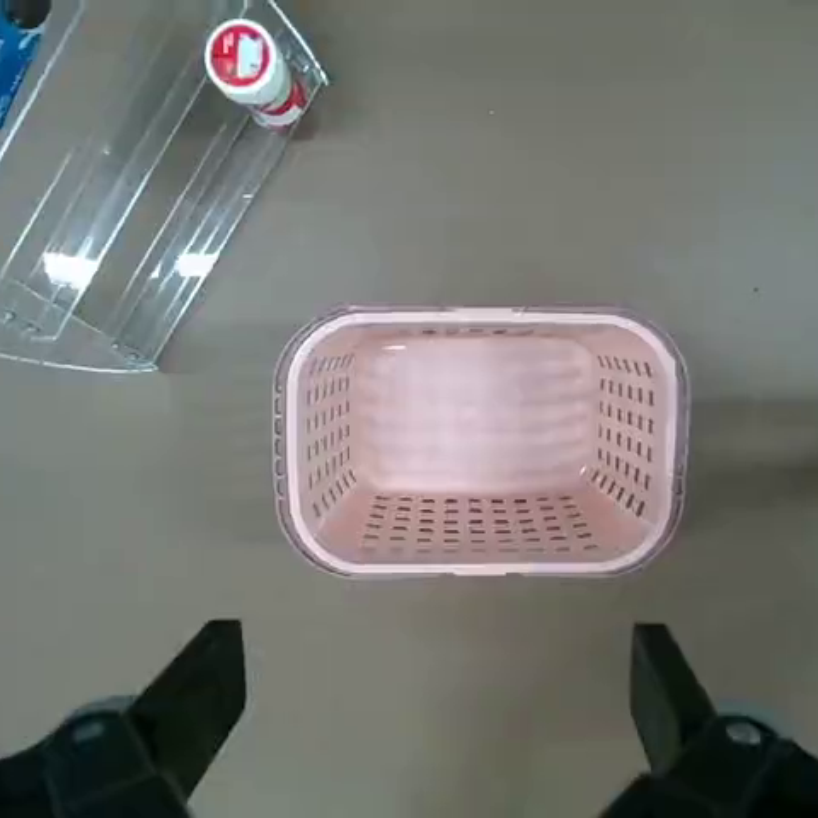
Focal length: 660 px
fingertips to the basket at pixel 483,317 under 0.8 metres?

yep

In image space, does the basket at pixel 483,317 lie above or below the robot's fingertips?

above

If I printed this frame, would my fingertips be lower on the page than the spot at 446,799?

nope

